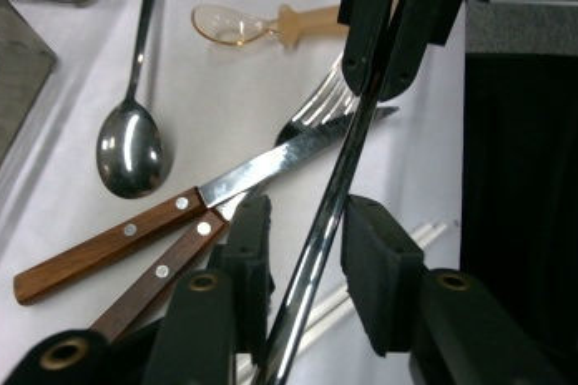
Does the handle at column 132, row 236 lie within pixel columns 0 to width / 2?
Yes.
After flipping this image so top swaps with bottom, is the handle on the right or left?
Left.
